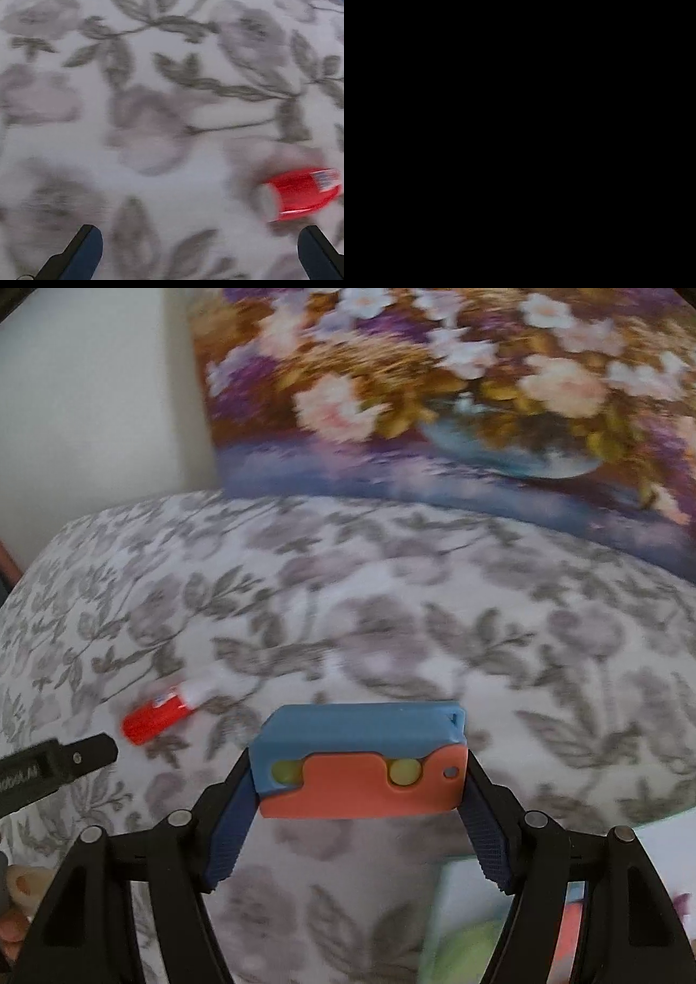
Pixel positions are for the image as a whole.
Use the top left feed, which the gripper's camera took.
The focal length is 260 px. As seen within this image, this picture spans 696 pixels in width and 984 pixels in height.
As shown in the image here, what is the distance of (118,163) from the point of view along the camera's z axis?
137 mm

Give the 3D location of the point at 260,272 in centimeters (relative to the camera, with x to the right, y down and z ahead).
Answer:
(4.8, 7.4, 12.7)

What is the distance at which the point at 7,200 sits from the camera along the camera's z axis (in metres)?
0.12

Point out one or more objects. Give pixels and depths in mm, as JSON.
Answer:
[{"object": "glossy red tube", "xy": [301, 193], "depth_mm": 125}]

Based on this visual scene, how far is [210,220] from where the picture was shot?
134 mm

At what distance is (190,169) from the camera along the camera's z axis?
0.461ft

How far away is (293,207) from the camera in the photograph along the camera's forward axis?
0.12m

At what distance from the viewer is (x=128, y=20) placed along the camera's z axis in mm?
173

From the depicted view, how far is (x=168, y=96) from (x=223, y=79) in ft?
0.13

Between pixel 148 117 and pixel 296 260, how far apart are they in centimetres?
12.2

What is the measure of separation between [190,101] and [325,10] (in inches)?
7.85

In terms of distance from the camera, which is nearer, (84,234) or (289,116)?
(84,234)

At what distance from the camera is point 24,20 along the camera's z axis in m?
0.16

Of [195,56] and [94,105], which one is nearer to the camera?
[94,105]

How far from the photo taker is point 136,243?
0.412 feet

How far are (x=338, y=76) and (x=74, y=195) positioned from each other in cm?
21.7

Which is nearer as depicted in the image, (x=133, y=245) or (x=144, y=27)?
(x=133, y=245)

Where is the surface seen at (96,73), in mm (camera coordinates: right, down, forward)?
(-47, -41, 155)
